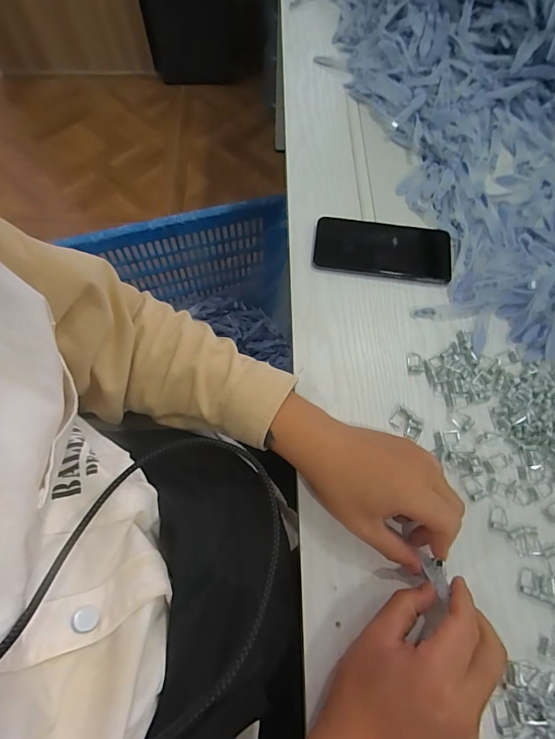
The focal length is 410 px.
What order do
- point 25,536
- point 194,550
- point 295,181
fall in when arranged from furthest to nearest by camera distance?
point 295,181 > point 194,550 > point 25,536

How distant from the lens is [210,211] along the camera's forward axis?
2.935ft

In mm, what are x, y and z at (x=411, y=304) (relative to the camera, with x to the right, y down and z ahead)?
(151, -74, 456)

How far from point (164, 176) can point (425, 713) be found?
157.2 centimetres

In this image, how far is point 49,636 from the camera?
24.1 centimetres

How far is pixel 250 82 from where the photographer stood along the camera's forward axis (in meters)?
1.55

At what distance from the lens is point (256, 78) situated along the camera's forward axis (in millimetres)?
1528

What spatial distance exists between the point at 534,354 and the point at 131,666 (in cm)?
44.8

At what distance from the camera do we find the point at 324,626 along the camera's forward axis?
33.0cm

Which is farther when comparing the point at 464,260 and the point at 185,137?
the point at 185,137

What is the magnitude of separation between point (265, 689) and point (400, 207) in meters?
0.51

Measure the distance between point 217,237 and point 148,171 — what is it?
2.236 ft

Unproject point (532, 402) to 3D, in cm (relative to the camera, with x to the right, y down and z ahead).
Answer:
(25.5, 3.3, 40.5)

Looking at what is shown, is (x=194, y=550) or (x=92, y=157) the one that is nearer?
(x=194, y=550)

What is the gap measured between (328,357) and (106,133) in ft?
5.39

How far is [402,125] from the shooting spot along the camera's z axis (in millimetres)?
549

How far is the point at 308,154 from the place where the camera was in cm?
55.5

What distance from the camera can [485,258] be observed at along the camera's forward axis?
1.522ft

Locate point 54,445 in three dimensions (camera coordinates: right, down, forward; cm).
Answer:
(-13.4, 4.6, 24.4)

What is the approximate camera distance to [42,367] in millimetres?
254

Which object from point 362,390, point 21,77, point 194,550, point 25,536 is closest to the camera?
point 25,536

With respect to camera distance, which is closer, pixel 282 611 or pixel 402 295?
pixel 282 611

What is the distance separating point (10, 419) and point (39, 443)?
0.069 ft
